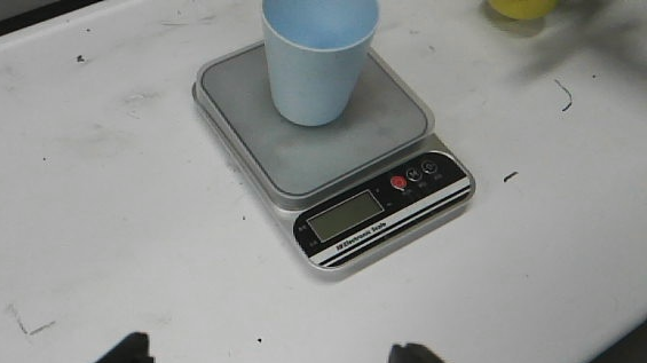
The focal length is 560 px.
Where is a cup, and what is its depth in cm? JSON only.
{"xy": [320, 88], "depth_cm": 37.2}
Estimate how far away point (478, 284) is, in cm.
40.0
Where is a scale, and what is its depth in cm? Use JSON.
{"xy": [355, 186], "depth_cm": 41.0}
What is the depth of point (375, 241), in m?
0.391
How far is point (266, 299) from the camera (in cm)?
38.8
